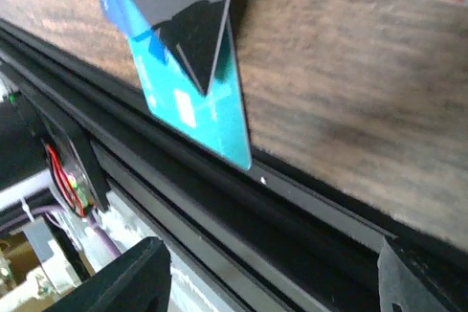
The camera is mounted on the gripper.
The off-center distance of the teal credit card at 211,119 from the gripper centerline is 1.7 cm to the left.
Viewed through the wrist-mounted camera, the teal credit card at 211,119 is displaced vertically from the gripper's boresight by 3.1 cm up.
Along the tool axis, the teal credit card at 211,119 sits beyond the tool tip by 2.0 cm.
